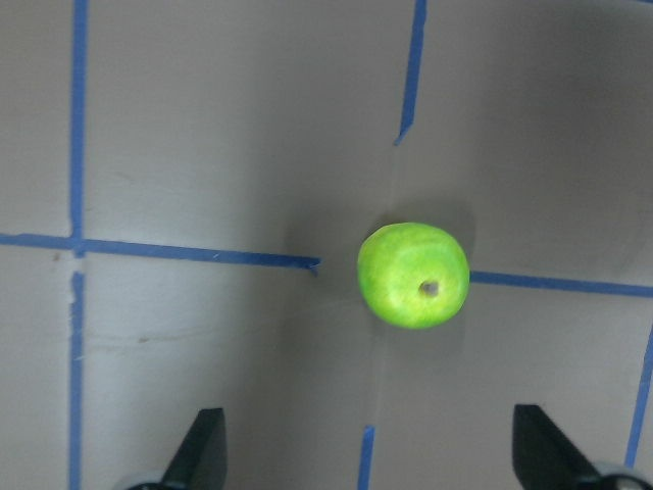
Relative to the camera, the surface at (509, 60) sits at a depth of 36.6 cm.
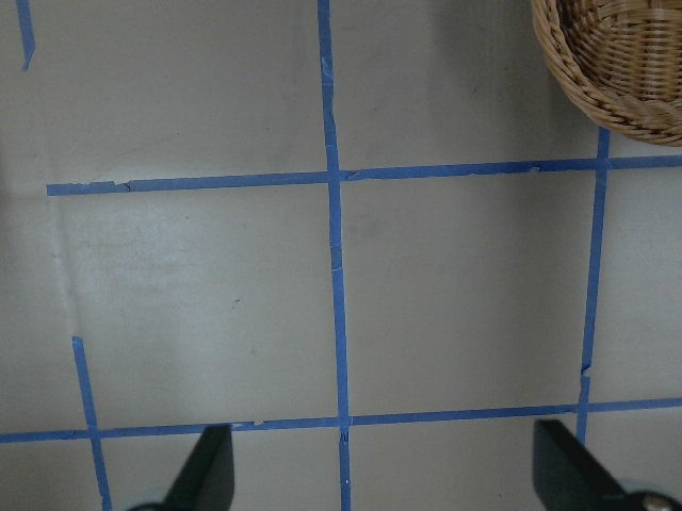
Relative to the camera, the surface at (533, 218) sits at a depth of 44.4 cm.
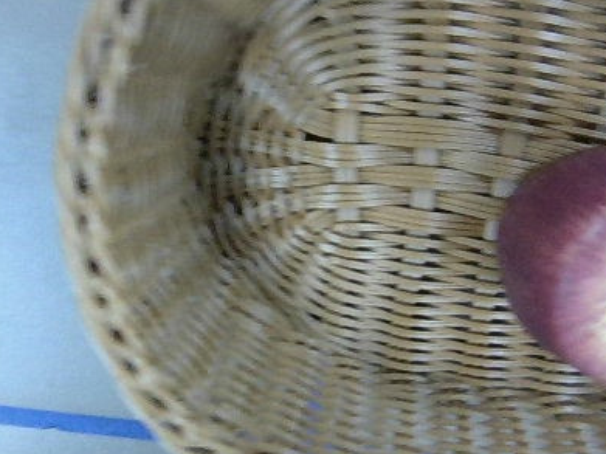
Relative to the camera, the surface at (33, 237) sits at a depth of 29.2 cm.
